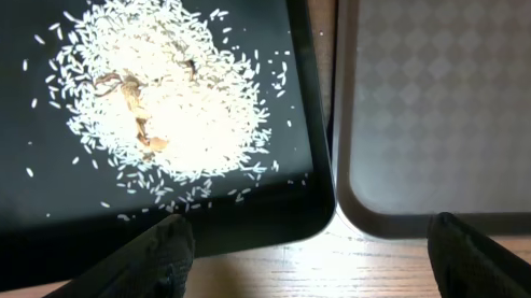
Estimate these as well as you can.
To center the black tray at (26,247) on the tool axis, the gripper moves 19.6 centimetres left and 12.3 centimetres down.
